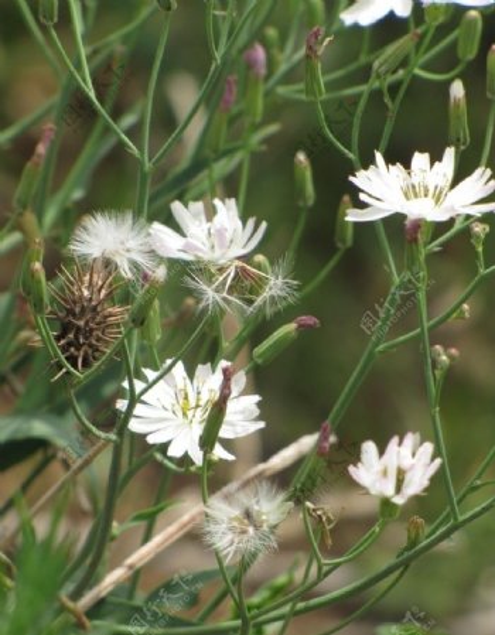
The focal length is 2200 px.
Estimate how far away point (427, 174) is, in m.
0.380
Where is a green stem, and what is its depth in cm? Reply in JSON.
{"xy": [433, 388], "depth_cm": 36.3}
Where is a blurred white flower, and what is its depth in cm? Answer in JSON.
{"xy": [191, 409], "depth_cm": 37.3}
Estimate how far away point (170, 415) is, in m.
0.371
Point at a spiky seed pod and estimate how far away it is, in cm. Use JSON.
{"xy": [86, 316], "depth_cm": 36.2}
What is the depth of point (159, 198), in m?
0.453
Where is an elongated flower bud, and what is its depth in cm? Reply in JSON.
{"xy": [33, 170], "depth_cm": 41.2}
